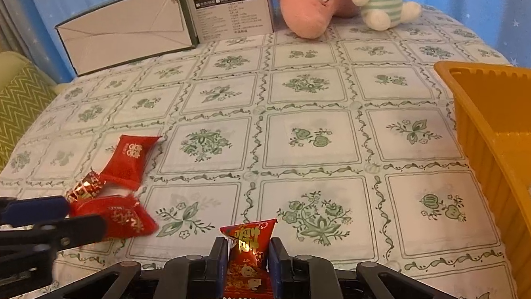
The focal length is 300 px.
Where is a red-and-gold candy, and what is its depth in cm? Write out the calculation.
Position in the image: (246, 256)
Edge pixels: (246, 298), (248, 222)
Apparent size = sqrt((248 - 246)^2 + (298 - 222)^2) = 76 px
Physical size: about 3.7 cm
Depth = focal length * physical size / apparent size = 300 * 3.7 / 76 = 14.6 cm
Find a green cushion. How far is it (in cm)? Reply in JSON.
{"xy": [6, 114], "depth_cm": 85.2}
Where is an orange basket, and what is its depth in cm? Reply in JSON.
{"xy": [486, 137], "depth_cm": 14.1}
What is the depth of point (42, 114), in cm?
44.8
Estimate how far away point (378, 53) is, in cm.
35.4
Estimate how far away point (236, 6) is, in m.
0.44
